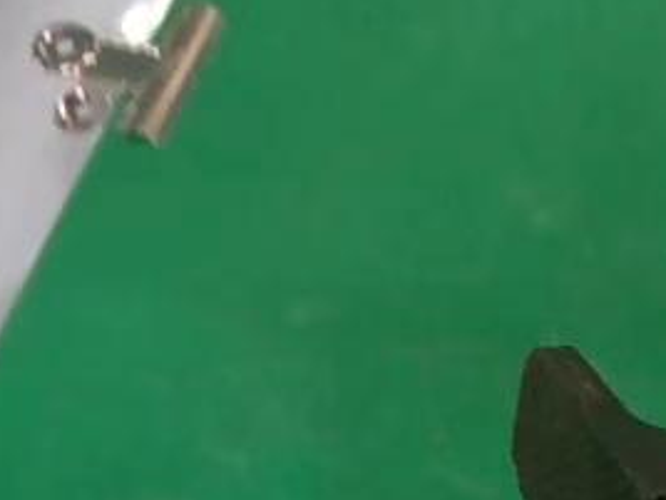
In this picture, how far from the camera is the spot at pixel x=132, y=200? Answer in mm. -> 322 millimetres.
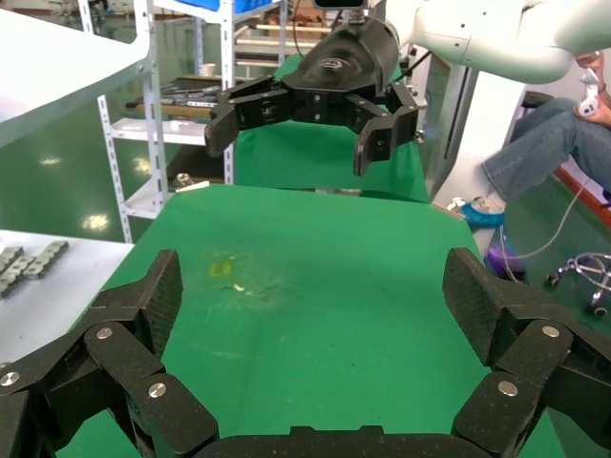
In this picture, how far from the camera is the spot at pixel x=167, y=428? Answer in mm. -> 76 millimetres.
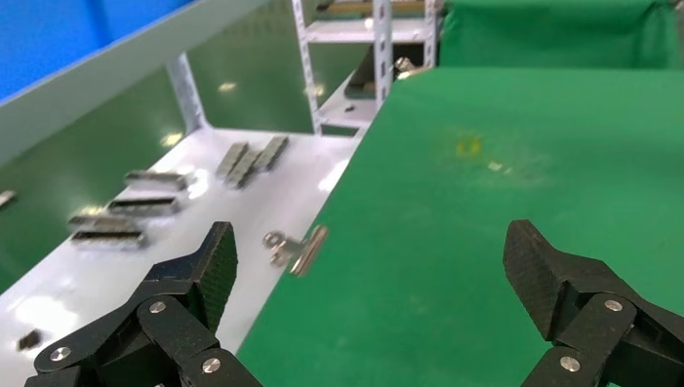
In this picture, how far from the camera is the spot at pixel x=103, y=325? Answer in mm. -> 101 millimetres.
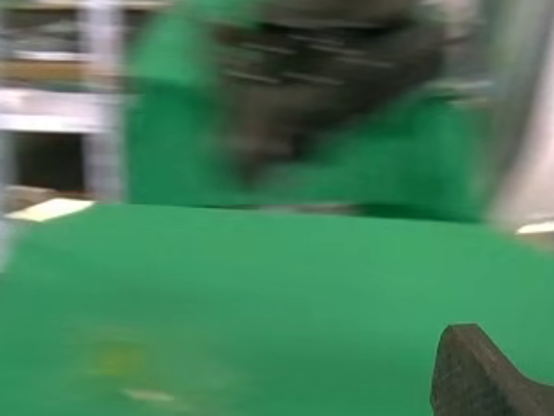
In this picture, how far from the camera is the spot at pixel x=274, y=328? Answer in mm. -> 649 millimetres.
